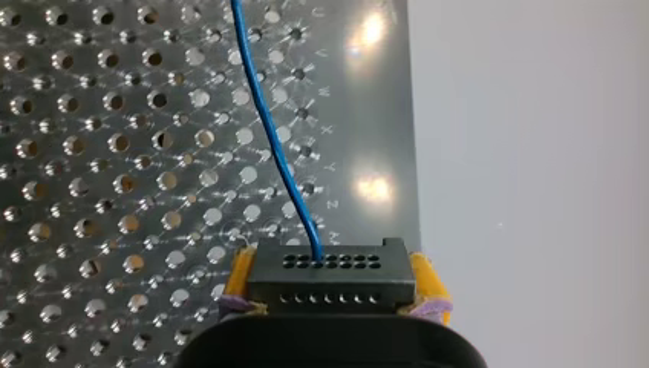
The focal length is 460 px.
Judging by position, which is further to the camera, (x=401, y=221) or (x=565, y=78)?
(x=565, y=78)

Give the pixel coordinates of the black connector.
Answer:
(329, 275)

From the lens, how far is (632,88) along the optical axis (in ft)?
0.94

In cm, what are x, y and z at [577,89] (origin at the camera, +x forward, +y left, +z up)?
(27.9, -15.2, 6.5)

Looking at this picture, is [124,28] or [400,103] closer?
[124,28]

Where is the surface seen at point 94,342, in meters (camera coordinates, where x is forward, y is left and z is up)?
(0.228, 0.115, -0.072)

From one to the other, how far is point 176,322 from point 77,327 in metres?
0.05

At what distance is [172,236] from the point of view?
23.2cm

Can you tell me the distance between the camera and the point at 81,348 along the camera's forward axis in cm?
22.7

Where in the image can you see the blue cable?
(276, 154)

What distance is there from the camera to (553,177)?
0.921ft

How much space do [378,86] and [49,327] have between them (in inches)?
8.04

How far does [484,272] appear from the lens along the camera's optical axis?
27.8 cm

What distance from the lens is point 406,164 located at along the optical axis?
25.4 centimetres

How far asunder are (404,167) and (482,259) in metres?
0.08

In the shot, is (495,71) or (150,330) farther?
(495,71)

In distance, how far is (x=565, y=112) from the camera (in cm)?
27.8

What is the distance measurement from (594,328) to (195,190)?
10.44 inches

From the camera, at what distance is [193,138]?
9.07 inches
